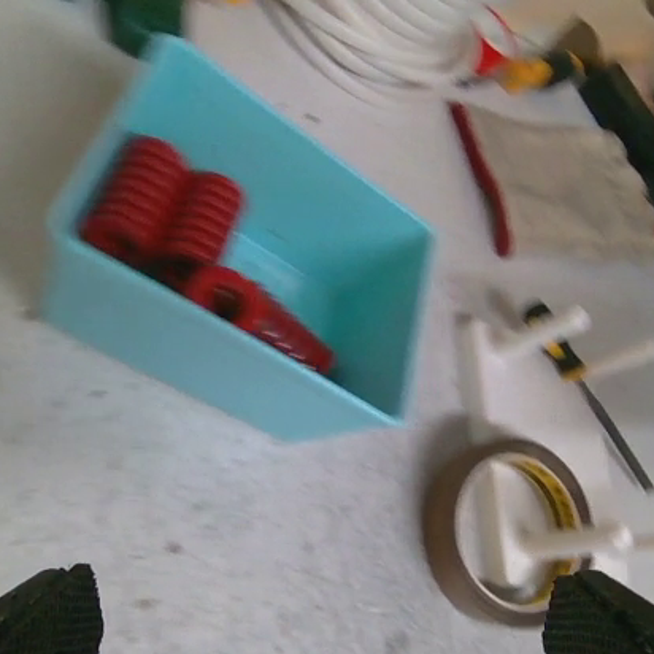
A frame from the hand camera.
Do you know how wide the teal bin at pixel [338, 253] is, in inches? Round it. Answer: 6 in
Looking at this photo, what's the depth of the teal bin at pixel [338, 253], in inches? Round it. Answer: 12 in
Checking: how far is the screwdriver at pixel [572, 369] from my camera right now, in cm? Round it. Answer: 43 cm
